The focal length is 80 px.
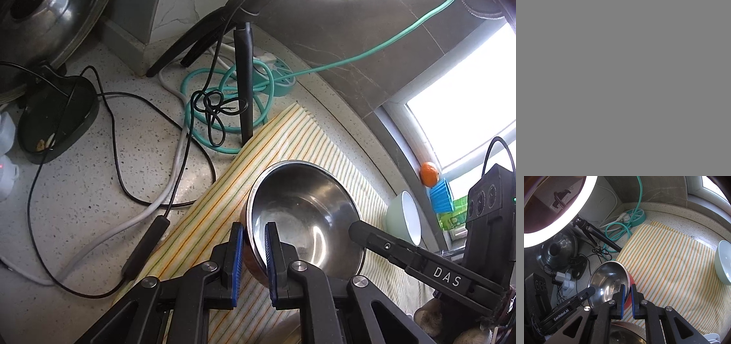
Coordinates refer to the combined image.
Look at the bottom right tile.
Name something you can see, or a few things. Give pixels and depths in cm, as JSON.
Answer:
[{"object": "striped cloth", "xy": [673, 266], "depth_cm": 16.9}]

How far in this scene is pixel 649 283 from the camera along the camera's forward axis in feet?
0.59

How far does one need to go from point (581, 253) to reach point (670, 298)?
477 mm

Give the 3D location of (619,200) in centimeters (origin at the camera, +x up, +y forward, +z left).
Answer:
(37.6, 34.6, 4.8)

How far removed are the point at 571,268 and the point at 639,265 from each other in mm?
420

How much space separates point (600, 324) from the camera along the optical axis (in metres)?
0.05

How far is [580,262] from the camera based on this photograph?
1.195 ft

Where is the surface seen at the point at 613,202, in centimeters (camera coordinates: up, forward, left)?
(34.4, 32.6, 7.7)

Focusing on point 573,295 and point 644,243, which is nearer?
point 644,243

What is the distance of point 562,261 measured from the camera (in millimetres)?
356

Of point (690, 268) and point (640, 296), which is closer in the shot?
point (640, 296)

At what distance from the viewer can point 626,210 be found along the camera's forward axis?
395 mm

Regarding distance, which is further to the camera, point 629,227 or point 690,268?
point 629,227

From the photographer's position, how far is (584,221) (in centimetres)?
18.7

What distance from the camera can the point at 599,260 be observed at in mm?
325

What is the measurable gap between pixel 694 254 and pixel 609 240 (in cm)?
25.0

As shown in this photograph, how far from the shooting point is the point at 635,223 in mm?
296

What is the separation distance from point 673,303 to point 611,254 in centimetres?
27.2
